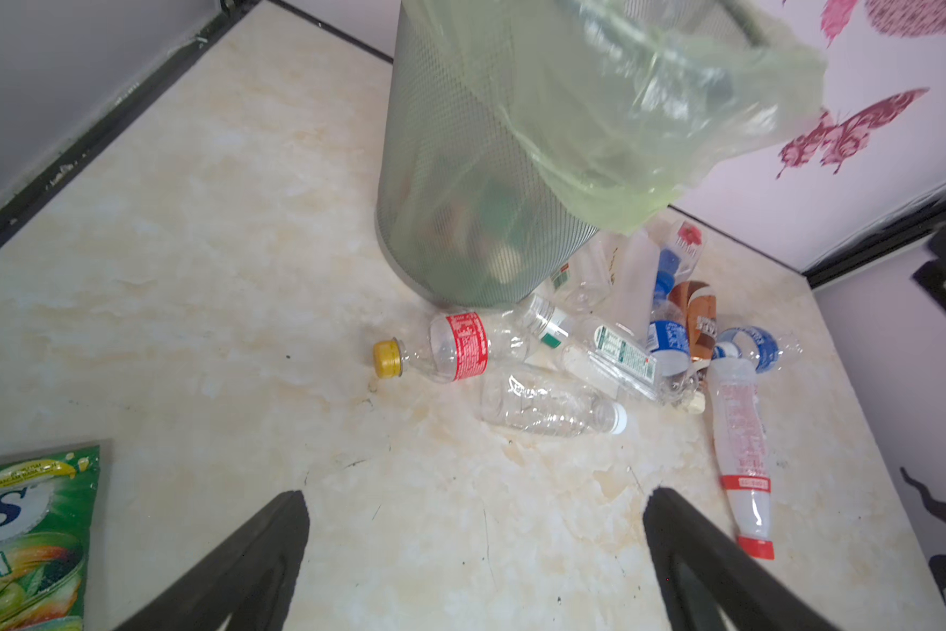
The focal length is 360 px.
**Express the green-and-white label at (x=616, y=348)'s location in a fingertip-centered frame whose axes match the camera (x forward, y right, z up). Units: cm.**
29.4, 15.4, 1.0

